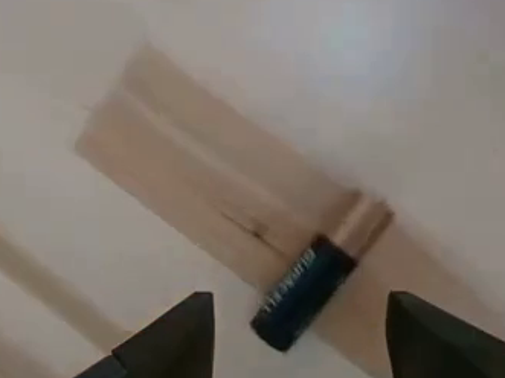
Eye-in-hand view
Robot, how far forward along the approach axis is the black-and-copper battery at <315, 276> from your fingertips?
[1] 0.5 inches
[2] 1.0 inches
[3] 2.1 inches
[2]
